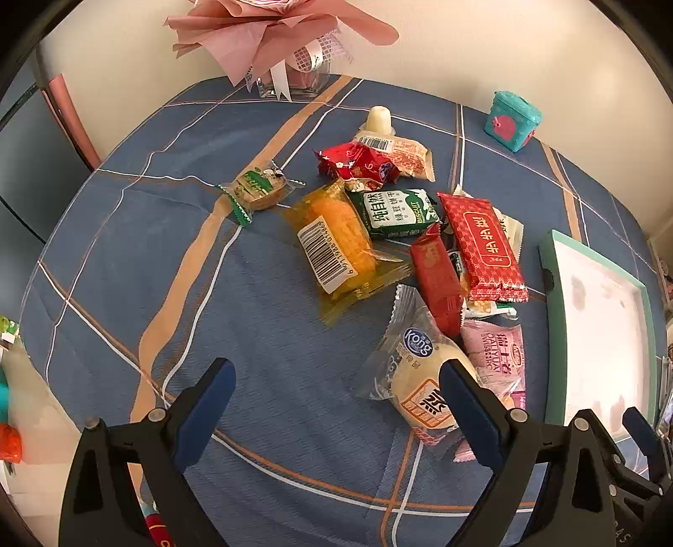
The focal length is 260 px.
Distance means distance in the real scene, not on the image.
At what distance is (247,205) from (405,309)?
0.563ft

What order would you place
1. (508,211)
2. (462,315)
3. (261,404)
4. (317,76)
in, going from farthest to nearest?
(317,76), (508,211), (261,404), (462,315)

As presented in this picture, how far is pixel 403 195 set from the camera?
0.22 m

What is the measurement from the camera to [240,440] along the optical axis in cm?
15.6

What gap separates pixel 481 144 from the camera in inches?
11.97

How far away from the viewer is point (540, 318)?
0.647ft

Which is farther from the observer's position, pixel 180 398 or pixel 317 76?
pixel 317 76

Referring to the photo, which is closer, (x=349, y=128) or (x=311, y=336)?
(x=311, y=336)

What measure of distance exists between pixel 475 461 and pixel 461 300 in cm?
13.2

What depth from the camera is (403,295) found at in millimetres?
147

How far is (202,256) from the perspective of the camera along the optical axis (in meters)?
0.22

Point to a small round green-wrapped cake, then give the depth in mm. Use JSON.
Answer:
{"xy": [258, 189], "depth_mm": 227}

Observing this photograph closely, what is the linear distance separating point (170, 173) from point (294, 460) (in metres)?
0.36

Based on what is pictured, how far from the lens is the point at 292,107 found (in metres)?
0.33

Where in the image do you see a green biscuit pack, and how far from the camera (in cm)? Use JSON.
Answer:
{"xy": [396, 213], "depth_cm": 21.2}

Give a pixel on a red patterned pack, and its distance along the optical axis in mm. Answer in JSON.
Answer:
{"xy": [484, 246], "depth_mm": 187}

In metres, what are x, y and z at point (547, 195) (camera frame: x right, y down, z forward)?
(0.313, -0.140, 0.269)

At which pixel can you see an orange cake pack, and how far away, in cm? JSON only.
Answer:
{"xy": [337, 248], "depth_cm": 16.9}

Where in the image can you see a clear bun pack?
(421,383)

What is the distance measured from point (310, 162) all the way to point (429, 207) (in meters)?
0.15

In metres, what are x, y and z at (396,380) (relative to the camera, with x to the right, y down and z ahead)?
(0.034, 0.051, 0.137)

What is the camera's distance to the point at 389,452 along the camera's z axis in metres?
0.16
